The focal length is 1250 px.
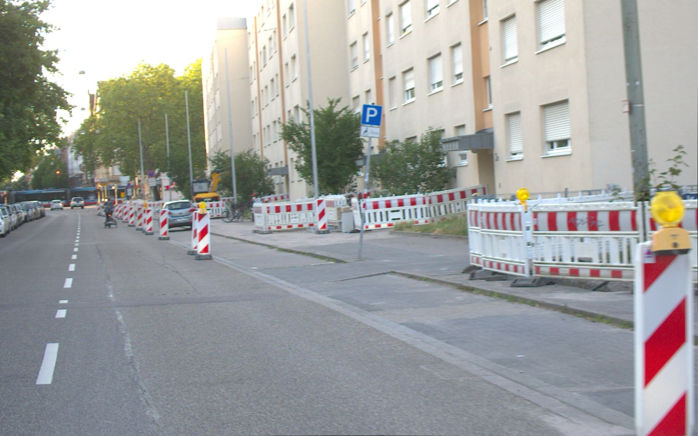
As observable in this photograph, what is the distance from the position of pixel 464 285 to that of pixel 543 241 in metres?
2.97

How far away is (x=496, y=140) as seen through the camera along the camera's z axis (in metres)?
38.1

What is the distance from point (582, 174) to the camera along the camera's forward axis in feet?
102

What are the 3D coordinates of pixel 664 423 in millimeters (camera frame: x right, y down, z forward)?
(1650, 1086, 6471)

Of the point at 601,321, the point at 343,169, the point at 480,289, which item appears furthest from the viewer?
the point at 343,169

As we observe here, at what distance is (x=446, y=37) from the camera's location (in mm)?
45661

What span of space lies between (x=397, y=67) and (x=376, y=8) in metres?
5.93

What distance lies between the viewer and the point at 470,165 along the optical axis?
4331 centimetres

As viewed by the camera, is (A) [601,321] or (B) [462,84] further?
(B) [462,84]

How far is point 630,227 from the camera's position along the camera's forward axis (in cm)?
1530

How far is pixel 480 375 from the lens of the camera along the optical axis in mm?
10448

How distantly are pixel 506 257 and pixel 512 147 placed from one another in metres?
19.7

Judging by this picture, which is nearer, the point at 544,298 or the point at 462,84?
the point at 544,298

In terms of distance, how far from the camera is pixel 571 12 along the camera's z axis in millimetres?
31803

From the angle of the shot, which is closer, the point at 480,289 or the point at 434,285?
the point at 480,289

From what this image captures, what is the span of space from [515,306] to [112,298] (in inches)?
276

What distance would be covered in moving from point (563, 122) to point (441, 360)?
22673 millimetres

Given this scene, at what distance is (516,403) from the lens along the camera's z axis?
888cm

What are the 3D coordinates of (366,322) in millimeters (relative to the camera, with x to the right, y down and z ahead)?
(235, 1269, 14611)

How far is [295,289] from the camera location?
19997 millimetres

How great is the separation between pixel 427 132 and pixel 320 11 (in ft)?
61.2

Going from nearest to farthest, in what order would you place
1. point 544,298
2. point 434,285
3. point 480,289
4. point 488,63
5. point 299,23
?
1. point 544,298
2. point 480,289
3. point 434,285
4. point 488,63
5. point 299,23

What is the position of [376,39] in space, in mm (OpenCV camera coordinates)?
(1437, -8507, 61286)
